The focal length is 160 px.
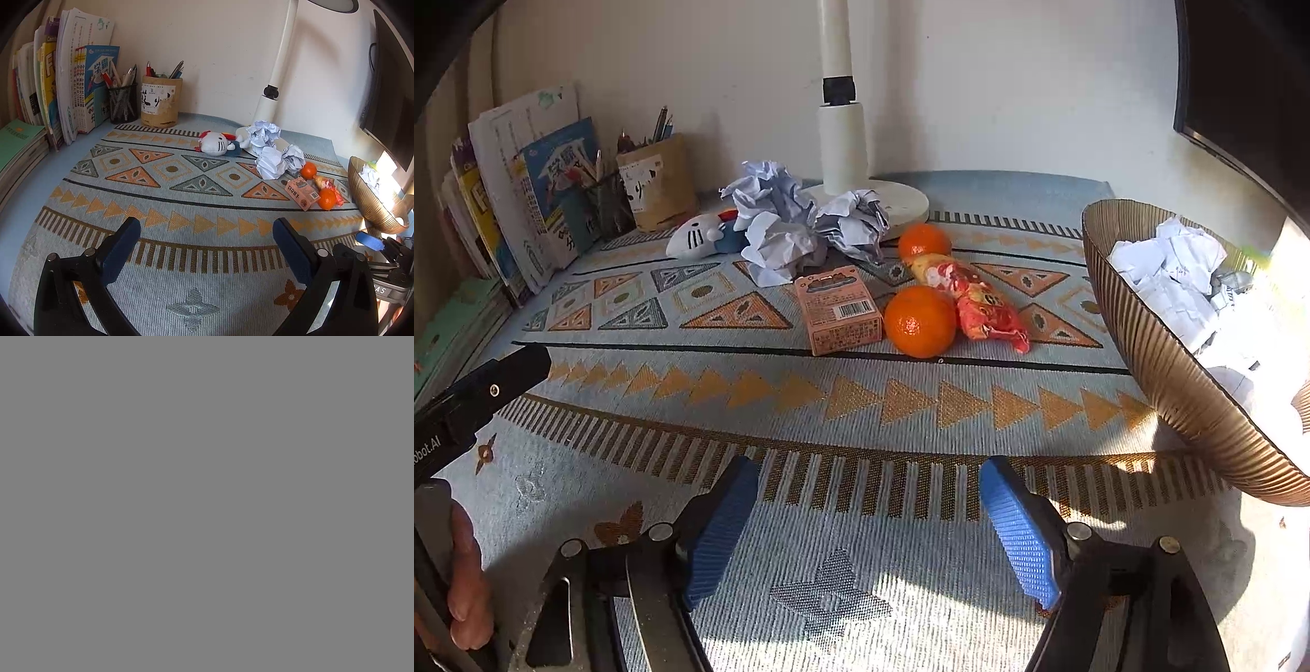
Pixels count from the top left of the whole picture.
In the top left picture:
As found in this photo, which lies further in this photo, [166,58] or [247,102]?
[247,102]

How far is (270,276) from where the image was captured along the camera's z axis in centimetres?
13.0

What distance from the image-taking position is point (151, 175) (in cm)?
22.6

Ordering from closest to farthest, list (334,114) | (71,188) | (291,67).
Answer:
1. (71,188)
2. (291,67)
3. (334,114)

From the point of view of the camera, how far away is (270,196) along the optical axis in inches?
9.13

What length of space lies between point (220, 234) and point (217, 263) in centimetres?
3.5

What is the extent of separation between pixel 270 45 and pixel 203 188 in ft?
1.33

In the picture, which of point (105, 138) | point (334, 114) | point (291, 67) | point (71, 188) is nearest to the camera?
point (71, 188)

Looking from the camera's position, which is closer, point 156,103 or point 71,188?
point 71,188

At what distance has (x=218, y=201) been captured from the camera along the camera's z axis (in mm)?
208

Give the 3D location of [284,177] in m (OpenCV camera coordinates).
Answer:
(0.152, 0.010, 0.280)

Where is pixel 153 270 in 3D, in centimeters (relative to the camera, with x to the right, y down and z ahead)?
(-4.8, 9.1, 12.2)

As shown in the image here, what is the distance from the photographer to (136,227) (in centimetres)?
9.4

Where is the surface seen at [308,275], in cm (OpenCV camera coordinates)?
(5.0, 5.0, 5.2)

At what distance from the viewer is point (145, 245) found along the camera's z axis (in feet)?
0.46

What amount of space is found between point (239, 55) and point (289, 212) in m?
0.38

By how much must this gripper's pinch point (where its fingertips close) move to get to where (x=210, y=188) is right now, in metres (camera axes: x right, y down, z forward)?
(0.008, -0.012, 0.095)

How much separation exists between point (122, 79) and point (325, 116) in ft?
2.02

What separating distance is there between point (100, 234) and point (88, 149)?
0.20m

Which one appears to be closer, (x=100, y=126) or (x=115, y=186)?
(x=115, y=186)

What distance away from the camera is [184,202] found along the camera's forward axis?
198mm

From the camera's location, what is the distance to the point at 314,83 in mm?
341

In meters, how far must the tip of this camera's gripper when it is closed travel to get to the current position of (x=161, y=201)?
0.08

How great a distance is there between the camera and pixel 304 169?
283 mm

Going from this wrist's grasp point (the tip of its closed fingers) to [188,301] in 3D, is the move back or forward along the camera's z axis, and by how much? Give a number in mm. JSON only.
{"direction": "back", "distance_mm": 26}

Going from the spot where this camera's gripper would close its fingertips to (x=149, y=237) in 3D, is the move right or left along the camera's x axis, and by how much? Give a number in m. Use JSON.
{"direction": "left", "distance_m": 0.058}

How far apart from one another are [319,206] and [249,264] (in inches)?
7.26
